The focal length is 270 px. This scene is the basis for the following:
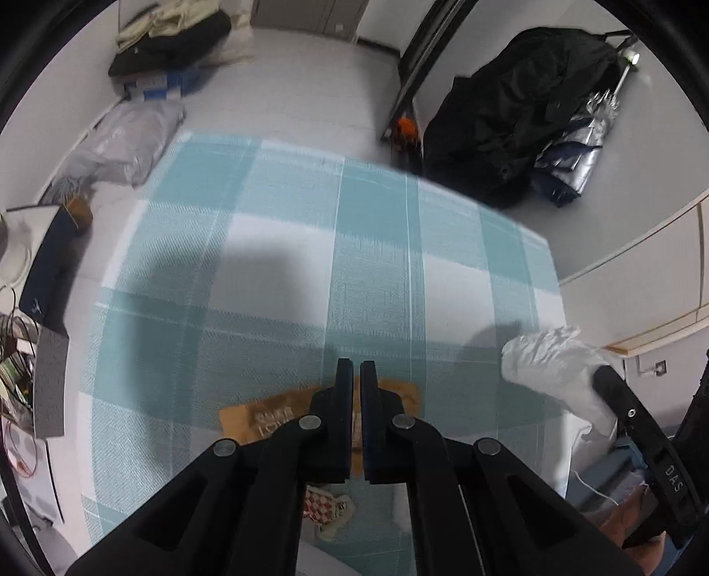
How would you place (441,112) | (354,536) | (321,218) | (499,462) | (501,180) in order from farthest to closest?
(441,112) → (501,180) → (321,218) → (354,536) → (499,462)

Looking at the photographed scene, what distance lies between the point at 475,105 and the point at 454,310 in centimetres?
34.9

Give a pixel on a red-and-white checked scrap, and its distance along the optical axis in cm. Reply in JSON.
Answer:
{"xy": [325, 507], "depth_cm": 11.9}

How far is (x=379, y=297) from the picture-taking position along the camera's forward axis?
0.187 m

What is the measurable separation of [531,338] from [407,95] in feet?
2.918

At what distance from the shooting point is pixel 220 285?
15.4 centimetres

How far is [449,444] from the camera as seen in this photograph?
0.235 feet

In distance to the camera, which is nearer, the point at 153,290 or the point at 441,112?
the point at 153,290

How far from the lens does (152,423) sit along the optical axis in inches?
4.46

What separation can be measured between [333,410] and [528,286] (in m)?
0.260

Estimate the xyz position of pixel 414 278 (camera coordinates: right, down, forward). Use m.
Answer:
(0.046, -0.018, 0.202)

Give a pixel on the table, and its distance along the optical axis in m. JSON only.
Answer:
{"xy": [275, 265], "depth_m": 0.170}

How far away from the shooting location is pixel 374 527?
133mm

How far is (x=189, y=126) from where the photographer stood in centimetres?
68.2

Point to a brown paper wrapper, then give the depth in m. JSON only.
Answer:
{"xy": [265, 414], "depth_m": 0.132}

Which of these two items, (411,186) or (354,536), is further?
(411,186)

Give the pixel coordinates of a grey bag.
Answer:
(129, 142)

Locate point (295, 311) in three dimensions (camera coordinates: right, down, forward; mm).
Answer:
(-35, 6, 165)

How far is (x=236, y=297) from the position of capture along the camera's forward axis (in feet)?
0.510

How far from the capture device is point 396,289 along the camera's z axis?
0.194 metres

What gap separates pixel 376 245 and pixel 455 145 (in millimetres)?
313
